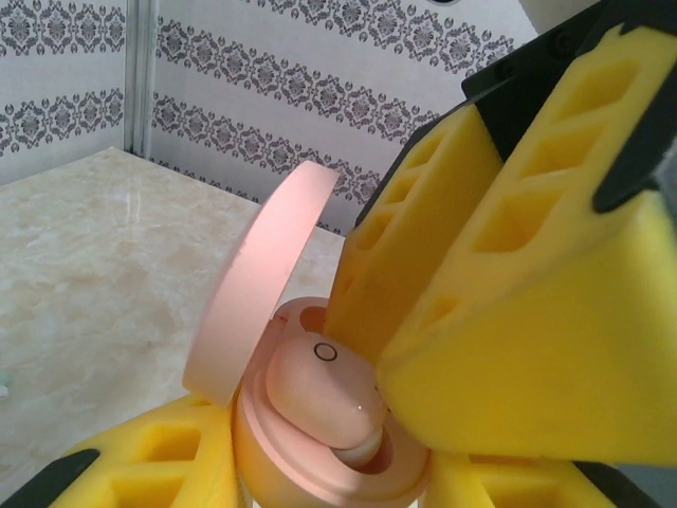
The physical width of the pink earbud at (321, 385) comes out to 2.4 centimetres.
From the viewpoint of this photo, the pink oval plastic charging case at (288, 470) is 6.6 centimetres away.
